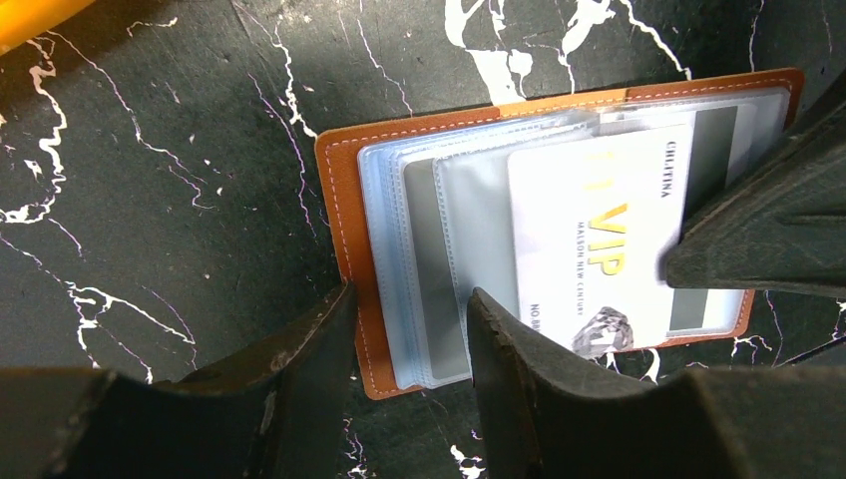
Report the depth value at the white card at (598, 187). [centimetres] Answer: Estimated at 13.7 centimetres.
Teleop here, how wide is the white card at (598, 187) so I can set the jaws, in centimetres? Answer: Close to 5.6 centimetres.
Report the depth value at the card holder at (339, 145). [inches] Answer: Roughly 5.2 inches from the viewpoint.
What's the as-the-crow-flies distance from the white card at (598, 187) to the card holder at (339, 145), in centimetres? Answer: Around 8.2 centimetres.
